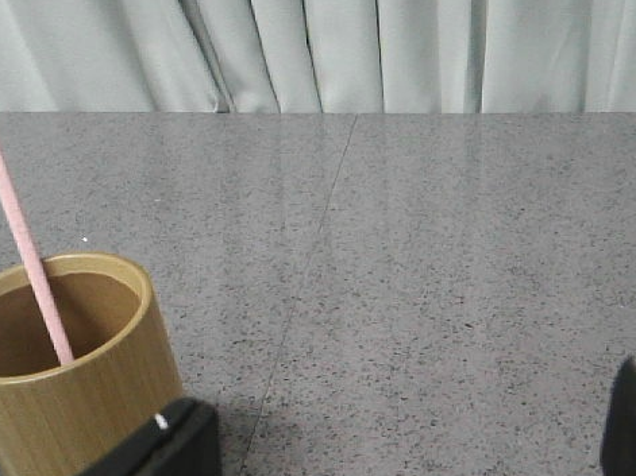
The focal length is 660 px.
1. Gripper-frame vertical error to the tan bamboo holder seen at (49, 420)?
7.3 centimetres down
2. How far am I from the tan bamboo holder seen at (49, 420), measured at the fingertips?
approx. 18.9 centimetres
